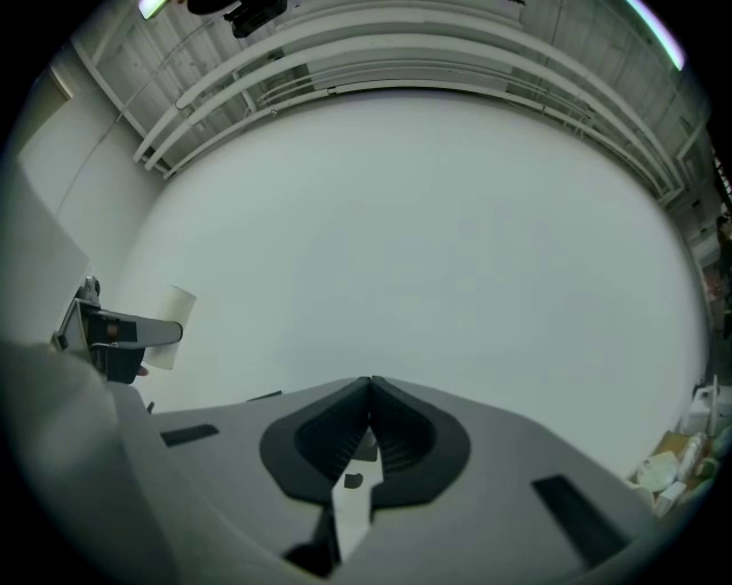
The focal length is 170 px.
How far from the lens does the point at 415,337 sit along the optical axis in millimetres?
261

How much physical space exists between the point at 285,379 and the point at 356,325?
0.160 m

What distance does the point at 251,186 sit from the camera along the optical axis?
0.465 metres

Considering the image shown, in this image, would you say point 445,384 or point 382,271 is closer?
point 445,384

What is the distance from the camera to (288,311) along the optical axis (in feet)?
1.016

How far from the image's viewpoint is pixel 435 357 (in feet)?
0.810

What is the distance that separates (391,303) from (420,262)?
0.309 ft

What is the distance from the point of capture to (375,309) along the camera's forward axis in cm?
28.6

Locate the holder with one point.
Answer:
(116,333)

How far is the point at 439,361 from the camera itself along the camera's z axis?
24.4cm

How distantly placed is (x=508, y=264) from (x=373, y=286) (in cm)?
26.7

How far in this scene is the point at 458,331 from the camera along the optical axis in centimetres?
25.4

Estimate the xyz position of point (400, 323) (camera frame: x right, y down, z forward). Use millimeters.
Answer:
(53, 52, 272)

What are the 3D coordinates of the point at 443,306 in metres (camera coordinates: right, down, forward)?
(0.124, 0.025, 0.271)

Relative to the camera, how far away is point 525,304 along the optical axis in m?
0.249

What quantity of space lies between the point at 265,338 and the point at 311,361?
0.110 m
